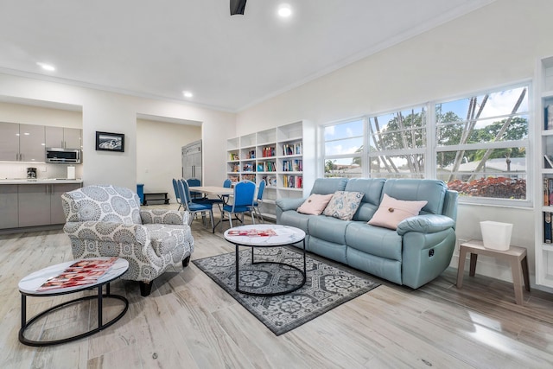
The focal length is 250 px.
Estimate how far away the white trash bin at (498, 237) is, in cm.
208.6
